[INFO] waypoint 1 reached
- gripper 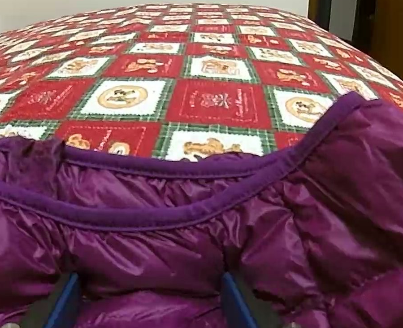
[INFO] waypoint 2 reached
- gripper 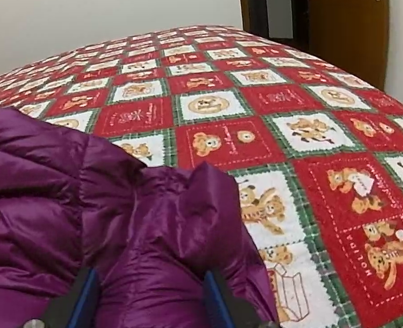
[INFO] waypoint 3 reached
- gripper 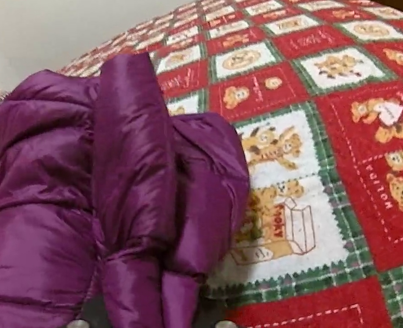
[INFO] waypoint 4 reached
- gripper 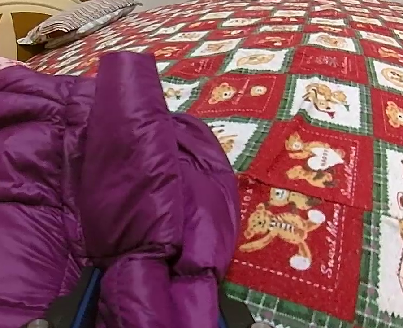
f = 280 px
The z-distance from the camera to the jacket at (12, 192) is 11.2cm.
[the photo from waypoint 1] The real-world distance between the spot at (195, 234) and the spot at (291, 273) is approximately 4.4cm.
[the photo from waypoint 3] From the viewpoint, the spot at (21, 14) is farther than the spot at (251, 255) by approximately 148.8cm.
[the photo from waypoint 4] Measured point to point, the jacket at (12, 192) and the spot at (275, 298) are 13.9cm apart.
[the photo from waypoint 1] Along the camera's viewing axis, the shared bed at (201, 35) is 50.6cm out.
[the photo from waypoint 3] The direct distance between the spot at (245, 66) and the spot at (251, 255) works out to 25.0cm.
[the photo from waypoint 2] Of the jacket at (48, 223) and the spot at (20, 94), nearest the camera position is the jacket at (48, 223).
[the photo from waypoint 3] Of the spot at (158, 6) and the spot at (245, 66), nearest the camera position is the spot at (245, 66).
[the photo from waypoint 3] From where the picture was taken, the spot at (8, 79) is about 189.5cm away.
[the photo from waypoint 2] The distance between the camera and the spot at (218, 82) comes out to 42.4cm.
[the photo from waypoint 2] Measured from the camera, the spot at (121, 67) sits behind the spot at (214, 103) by 22.9cm.
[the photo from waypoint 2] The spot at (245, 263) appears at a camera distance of 12.8cm.
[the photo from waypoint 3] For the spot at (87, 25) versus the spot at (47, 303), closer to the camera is the spot at (47, 303).
